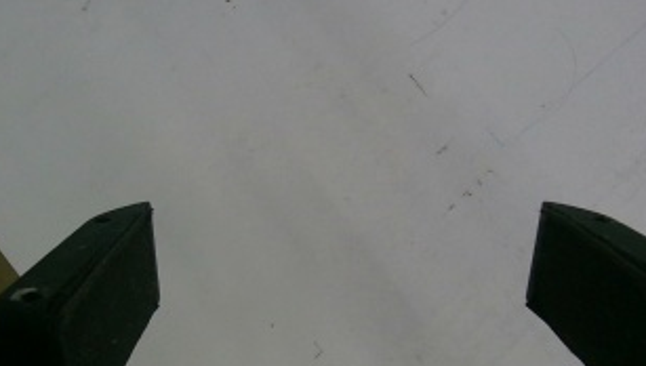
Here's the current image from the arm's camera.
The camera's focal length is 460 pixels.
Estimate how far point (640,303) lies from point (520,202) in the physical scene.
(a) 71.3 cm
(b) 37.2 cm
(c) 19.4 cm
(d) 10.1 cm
c
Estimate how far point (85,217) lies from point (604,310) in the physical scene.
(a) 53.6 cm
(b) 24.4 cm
b
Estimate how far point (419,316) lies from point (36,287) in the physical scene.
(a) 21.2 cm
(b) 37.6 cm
a
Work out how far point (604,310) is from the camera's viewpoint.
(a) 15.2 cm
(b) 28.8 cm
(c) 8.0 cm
c
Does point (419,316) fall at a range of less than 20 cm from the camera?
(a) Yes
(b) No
b
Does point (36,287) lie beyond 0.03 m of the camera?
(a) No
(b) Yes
b
